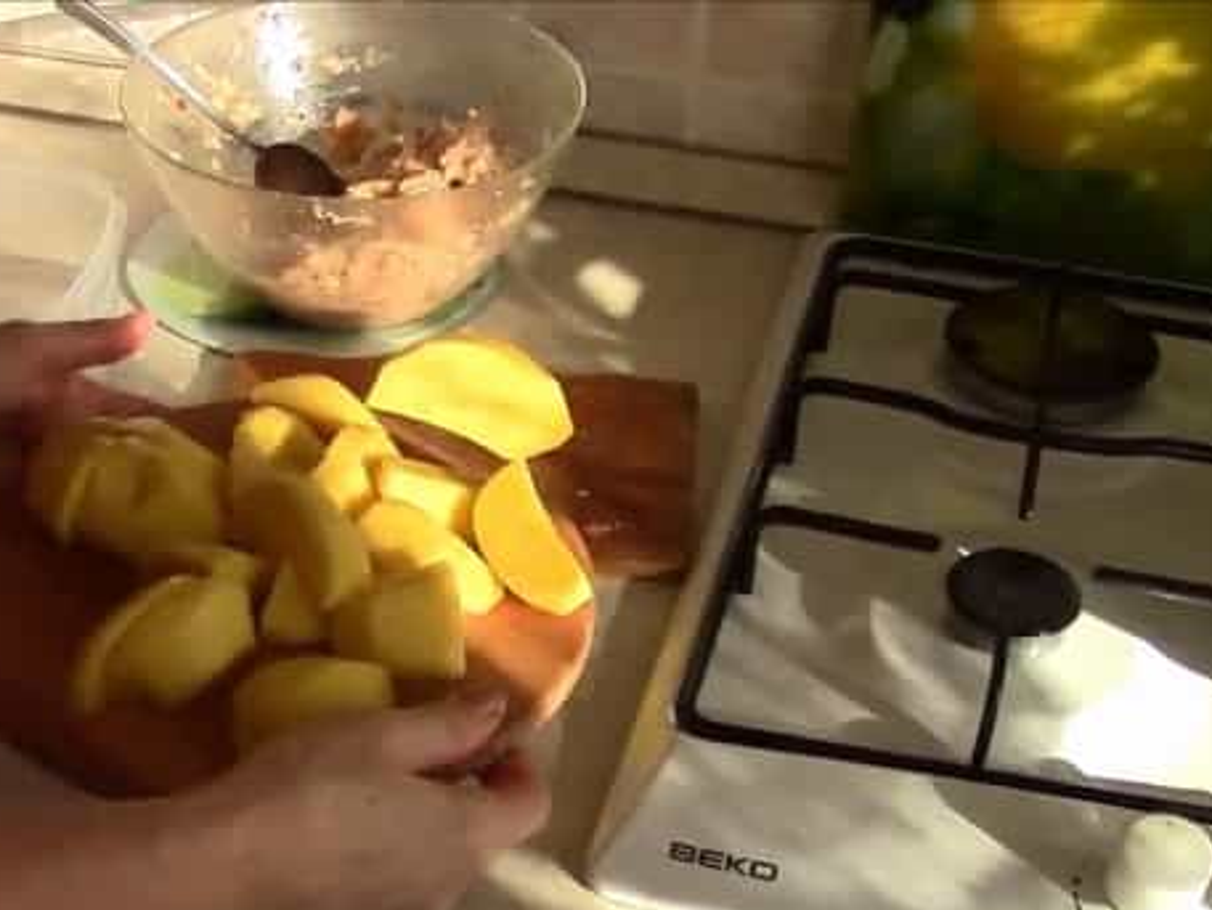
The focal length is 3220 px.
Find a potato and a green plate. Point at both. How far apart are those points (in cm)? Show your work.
Potato: at (478, 396), depth ≈ 135.0 cm
Green plate: at (255, 319), depth ≈ 146.2 cm
Difference across the image ≈ 10.8 cm
Depth difference = 146.2 − 135.0 = 11.2 cm
Total distance = √(difference across the image² + depth difference²) = √(10.8² + 11.2²) = 15.6 cm
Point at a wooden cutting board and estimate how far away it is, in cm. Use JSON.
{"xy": [136, 741], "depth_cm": 119.8}
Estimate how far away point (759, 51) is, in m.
1.51
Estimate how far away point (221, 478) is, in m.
1.26
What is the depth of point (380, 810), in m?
1.10
